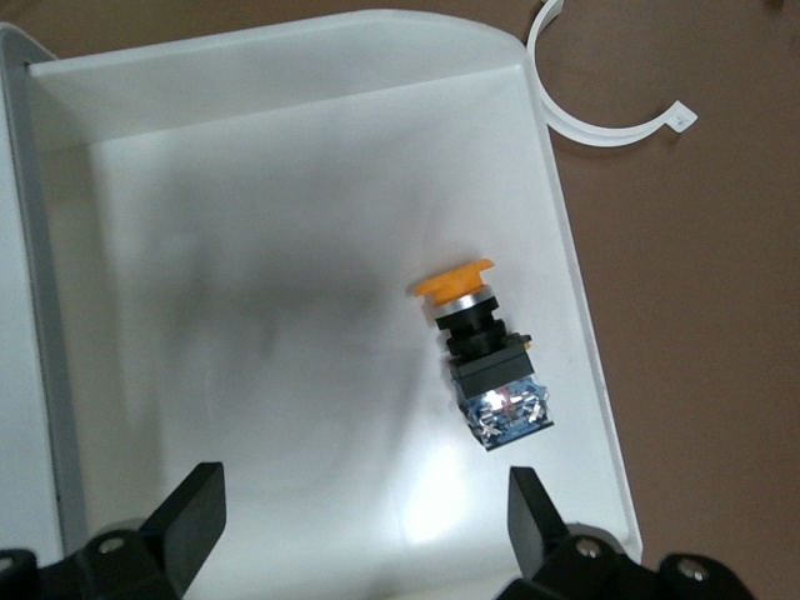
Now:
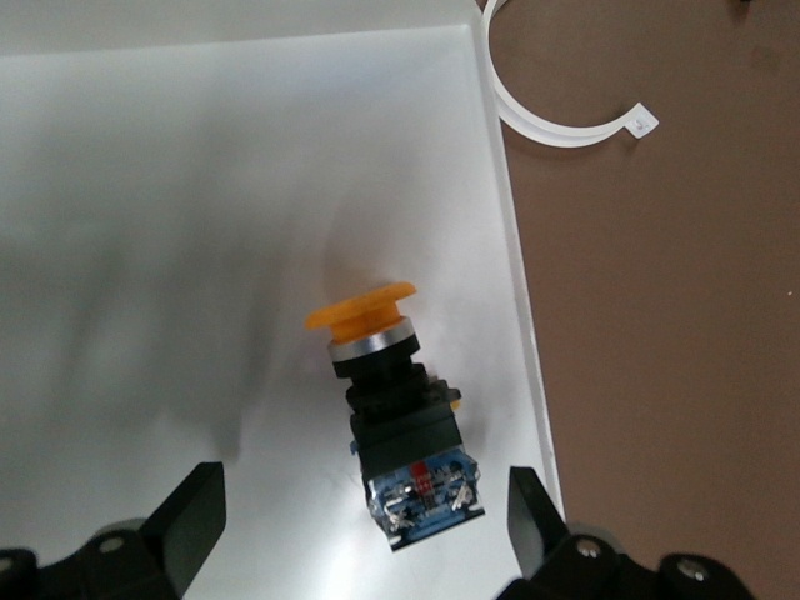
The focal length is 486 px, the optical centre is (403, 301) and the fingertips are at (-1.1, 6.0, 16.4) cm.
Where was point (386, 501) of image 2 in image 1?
[481, 415]
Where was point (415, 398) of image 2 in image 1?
[497, 341]
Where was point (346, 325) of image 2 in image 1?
[443, 291]
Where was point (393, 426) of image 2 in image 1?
[482, 362]
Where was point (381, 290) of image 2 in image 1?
[468, 265]
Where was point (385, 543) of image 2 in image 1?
[481, 445]
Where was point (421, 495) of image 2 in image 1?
[506, 410]
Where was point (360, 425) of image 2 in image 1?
[457, 362]
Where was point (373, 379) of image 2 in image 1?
[465, 329]
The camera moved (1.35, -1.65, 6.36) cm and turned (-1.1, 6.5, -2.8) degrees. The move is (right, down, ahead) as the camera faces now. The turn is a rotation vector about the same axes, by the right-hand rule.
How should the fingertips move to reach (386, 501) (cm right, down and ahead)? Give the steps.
Match in image 1: (481, 415)
Lens distortion: small
Corrected for the turn = (481, 415) rotated by (1.1, -6.5, 2.8) degrees = (420, 406)
Parallax in y = 406 - 501 = -95 px
Pixels from centre = 406 - 301 = 105 px
Depth = (focal length * move down - pixels from centre * move ahead) / parallax = (486 * (-1.65) - 105 * 6.36) / (-95) = (-801.9 - 667.8) / (-95) = -1469.7 / (-95) = 15.5 cm
Right of the camera = (x - centre x) * depth / focal length = (386 - 403) * 15.5 / 486 = -0.5 cm
Down from the camera = (y - centre y) * depth / focal length = (501 - 301) * 15.5 / 486 = 6.4 cm
From the fingertips = (right, down, depth) - fingertips = (-0.5, 6.4, 15.5) - (-1.1, 6.0, 16.4) = (0.6, 0.4, -0.9) cm
Between the fingers? yes
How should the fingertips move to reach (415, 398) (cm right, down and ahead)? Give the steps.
Match in image 1: (497, 341)
Lens distortion: small
Corrected for the turn = (497, 341) rotated by (1.1, -6.5, 2.8) degrees = (439, 334)
Parallax in y = 334 - 398 = -64 px
Pixels from centre = 334 - 301 = 33 px
Depth = (focal length * move down - pixels from centre * move ahead) / parallax = (486 * (-1.65) - 33 * 6.36) / (-64) = (-801.9 - 209.88) / (-64) = -1011.78 / (-64) = 15.8 cm
Right of the camera = (x - centre x) * depth / focal length = (415 - 403) * 15.8 / 486 = 0.4 cm
Down from the camera = (y - centre y) * depth / focal length = (398 - 301) * 15.8 / 486 = 3.2 cm
From the fingertips = (right, down, depth) - fingertips = (0.4, 3.2, 15.8) - (-1.1, 6.0, 16.4) = (1.5, -2.8, -0.6) cm
Between the fingers? no
